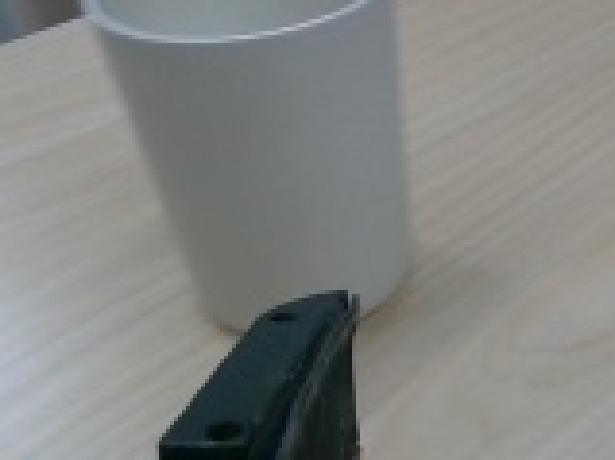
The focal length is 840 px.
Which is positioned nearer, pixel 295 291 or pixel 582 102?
pixel 295 291

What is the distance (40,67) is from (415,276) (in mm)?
247

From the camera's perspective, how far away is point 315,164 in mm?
214

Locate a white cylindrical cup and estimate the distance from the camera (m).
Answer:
(261, 106), 0.203 m

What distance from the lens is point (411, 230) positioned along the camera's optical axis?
10.34 inches

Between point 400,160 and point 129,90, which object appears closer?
point 129,90

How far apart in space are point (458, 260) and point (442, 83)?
124 millimetres

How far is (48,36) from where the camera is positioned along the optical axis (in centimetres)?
47.1

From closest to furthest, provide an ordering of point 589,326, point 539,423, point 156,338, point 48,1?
1. point 539,423
2. point 589,326
3. point 156,338
4. point 48,1

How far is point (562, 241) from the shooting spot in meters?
0.270

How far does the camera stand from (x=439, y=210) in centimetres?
29.6

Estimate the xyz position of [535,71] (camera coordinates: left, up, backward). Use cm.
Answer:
(-10.1, 7.1, -36.8)

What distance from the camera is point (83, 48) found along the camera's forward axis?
1.488 feet

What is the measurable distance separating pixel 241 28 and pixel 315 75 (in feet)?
0.229

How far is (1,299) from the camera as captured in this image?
29.7cm

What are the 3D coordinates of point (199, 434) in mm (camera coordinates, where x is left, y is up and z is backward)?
(9, -17, -74)

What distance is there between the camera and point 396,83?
0.228 m

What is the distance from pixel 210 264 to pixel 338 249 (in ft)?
0.118
